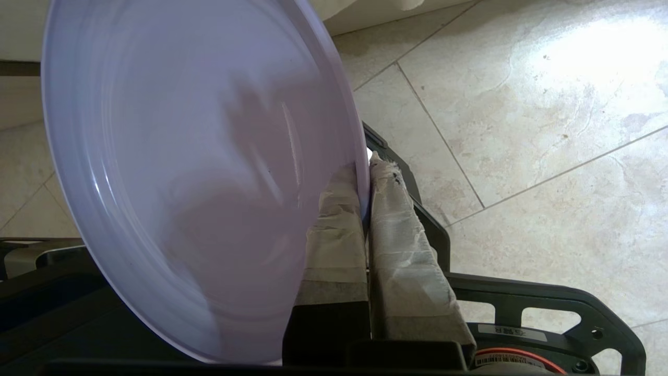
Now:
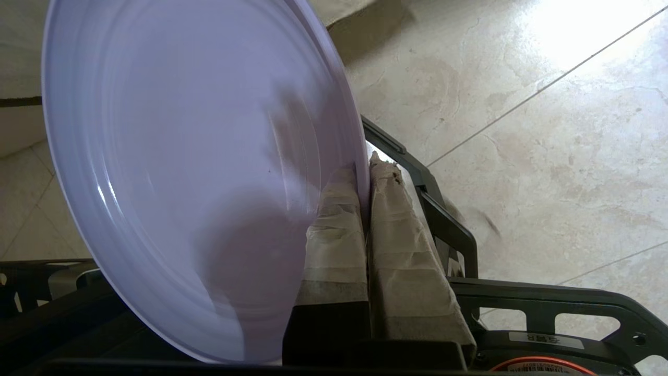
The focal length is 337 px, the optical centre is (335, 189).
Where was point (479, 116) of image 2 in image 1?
[611, 135]
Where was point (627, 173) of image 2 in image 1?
out of view
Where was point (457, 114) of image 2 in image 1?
[585, 131]
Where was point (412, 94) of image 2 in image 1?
[536, 104]
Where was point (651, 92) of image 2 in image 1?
out of view
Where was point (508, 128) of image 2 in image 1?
[643, 151]
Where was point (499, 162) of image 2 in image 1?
[624, 186]
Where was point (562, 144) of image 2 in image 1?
out of view
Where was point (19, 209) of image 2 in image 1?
[20, 187]
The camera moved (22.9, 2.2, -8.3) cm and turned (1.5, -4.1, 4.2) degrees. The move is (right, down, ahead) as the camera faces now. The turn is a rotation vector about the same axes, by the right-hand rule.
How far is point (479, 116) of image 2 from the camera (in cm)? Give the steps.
Match in image 1: (611, 135)
Lens distortion: small
With the camera's turn undone = (611, 135) rotated by (-1.5, 4.1, -4.2) degrees = (648, 119)
Parallax in x = 648 - 479 = 169 px
Pixels from centre = 648 - 335 = 313 px
Depth = (focal length × move right - pixels from centre × move ahead) / parallax = (337 × 22.9 - 313 × (-8.3)) / 169 = (7717.3 - (-2597.9)) / 169 = 10315.2 / 169 = 61.0 cm
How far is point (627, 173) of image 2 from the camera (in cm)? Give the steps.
Match in image 1: out of view, so can't triangulate
Estimated depth ≈ 54.7 cm
